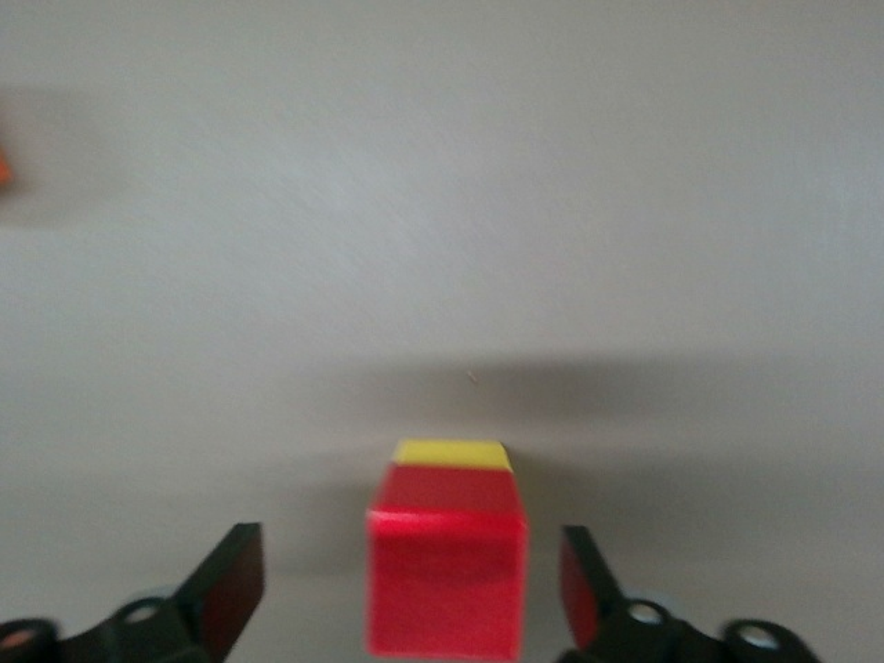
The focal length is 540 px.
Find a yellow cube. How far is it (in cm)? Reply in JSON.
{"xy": [453, 453], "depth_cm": 22.9}
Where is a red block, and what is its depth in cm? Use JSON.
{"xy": [448, 573], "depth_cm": 16.3}
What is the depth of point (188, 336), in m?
0.249
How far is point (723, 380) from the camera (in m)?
0.240
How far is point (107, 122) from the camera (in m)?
0.240
